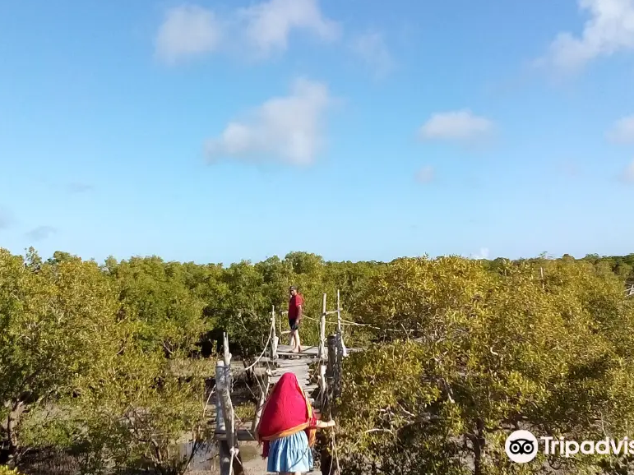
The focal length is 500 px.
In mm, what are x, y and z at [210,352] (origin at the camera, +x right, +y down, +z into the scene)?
(-6067, 6623, 28607)

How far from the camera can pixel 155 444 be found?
1307cm

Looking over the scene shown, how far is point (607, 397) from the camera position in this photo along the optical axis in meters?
7.29

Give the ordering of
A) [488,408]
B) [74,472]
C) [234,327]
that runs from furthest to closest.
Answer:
1. [234,327]
2. [74,472]
3. [488,408]

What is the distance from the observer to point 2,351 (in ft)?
43.2

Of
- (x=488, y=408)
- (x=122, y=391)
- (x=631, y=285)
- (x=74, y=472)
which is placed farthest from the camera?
(x=631, y=285)

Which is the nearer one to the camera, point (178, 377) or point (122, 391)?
point (122, 391)

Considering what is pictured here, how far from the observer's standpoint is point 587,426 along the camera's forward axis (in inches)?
294

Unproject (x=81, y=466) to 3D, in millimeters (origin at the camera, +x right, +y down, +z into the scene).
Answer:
(-6238, 6081, 13286)

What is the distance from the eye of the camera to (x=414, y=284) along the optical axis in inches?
359

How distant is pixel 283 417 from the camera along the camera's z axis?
6103 millimetres

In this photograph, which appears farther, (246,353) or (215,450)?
(246,353)

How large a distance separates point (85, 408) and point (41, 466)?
4711 mm

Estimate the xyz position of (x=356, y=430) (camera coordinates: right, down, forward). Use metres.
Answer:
(0.61, 2.97, 7.68)

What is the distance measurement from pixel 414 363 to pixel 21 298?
435 inches

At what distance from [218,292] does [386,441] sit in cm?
2054

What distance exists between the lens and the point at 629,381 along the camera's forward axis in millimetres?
7600

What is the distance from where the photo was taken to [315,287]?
86.0ft

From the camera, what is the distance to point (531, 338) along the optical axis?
818 centimetres

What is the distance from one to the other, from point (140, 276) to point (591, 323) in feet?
72.9

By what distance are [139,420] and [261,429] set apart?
7.68 m

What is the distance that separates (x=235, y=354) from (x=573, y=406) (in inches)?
934

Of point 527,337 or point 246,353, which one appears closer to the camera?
point 527,337
